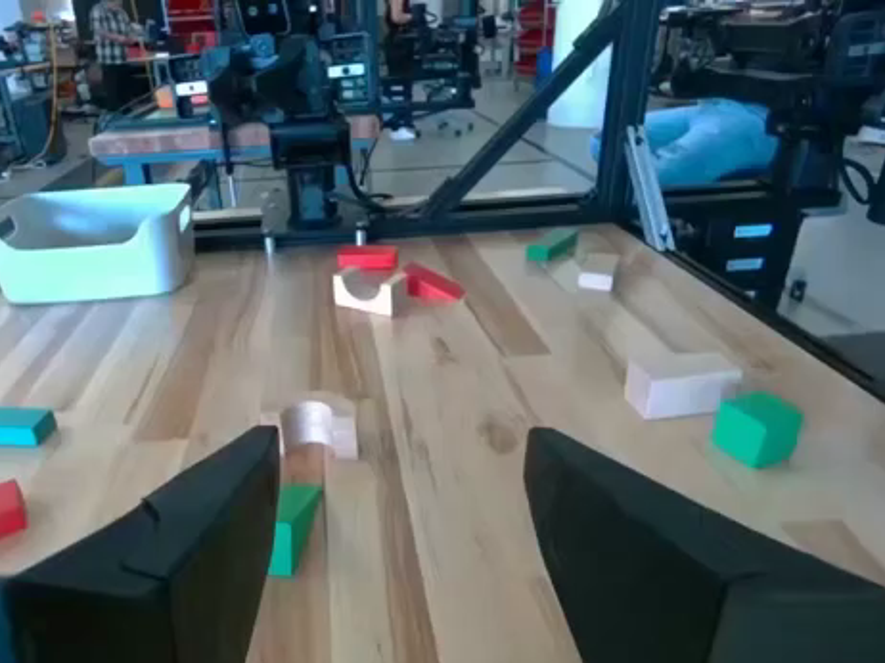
Prompt: Estimate the left/right move needed to align the gripper with the green block at pixel (x=759, y=420). A rough figure will do. Reply in plain English.
Response: Should be 21 centimetres to the right.

Prompt: Along the approach vector, what's the offset from the TCP to the green block at pixel (x=759, y=420)? A rough figure will do. Reply in plain English.
Response: 21 centimetres from the fingertips.

